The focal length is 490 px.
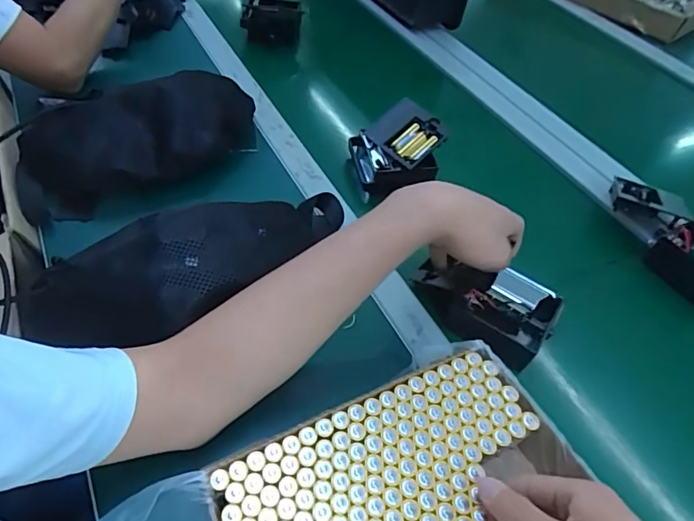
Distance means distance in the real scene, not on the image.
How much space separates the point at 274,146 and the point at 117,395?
432 mm

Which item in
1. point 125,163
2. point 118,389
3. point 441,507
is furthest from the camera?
point 125,163

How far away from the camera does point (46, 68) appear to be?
0.64 meters

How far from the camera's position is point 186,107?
573 millimetres

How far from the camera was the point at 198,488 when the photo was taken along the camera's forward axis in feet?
1.08

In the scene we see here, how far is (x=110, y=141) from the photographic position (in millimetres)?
549

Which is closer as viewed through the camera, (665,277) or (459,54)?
(665,277)

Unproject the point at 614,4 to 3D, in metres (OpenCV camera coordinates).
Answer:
(0.528, -0.513, 1.036)

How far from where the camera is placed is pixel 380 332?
0.48 m

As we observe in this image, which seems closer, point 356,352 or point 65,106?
point 356,352

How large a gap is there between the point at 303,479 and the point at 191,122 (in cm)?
42.0

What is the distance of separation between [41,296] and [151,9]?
63.8 centimetres

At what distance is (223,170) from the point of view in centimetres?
59.0

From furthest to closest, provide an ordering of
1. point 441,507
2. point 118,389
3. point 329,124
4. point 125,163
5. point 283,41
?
1. point 329,124
2. point 283,41
3. point 125,163
4. point 441,507
5. point 118,389

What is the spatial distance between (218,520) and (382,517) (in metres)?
0.11

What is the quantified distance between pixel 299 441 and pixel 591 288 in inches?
18.98

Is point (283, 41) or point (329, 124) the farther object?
point (329, 124)

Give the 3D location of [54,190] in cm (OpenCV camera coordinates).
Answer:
(-35.8, -8.6, 56.0)

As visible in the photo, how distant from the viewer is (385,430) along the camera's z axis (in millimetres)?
377

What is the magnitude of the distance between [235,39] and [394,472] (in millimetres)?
779

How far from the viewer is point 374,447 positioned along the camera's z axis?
368mm

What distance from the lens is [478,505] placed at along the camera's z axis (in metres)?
0.35

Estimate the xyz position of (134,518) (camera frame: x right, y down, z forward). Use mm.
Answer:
(-145, 176, 321)
